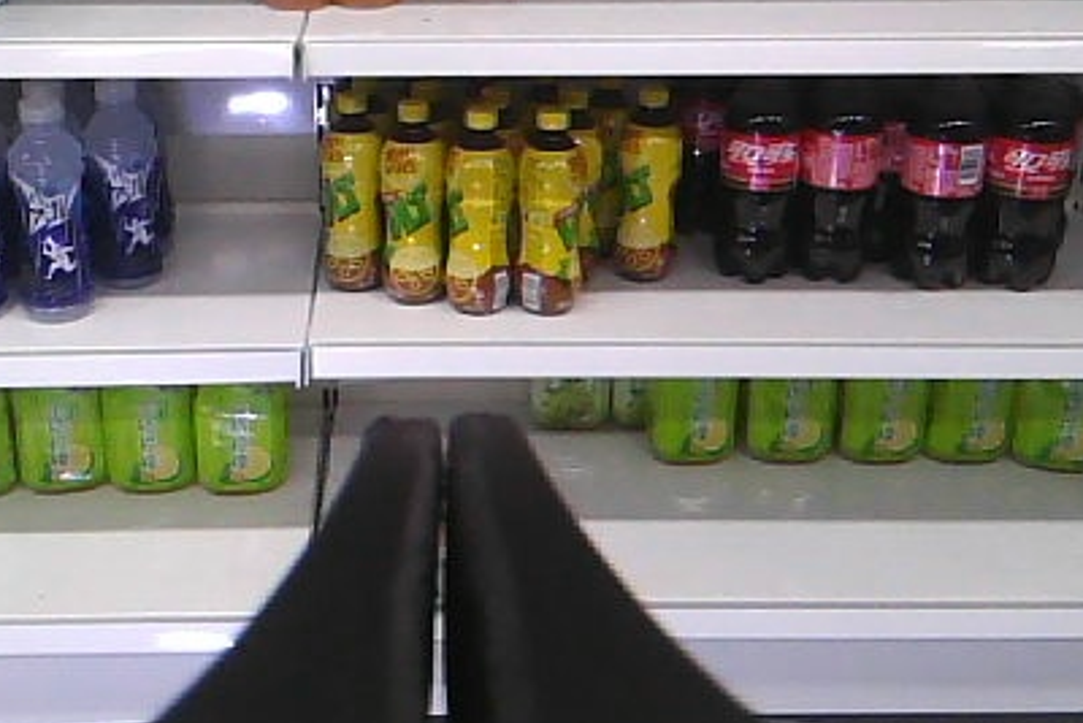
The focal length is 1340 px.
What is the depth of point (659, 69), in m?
1.160
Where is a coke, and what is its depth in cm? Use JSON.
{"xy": [1041, 112], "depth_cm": 131.8}
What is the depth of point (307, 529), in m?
1.423
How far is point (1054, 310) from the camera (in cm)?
133.0
